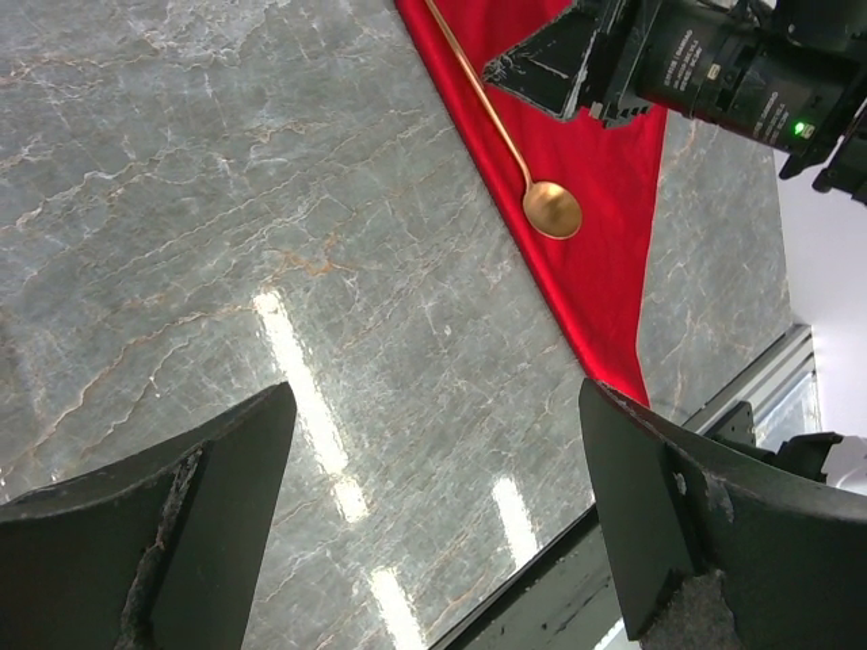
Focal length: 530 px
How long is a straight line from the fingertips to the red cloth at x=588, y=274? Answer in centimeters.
35.8

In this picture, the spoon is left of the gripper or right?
right

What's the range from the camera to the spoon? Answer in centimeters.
43.2

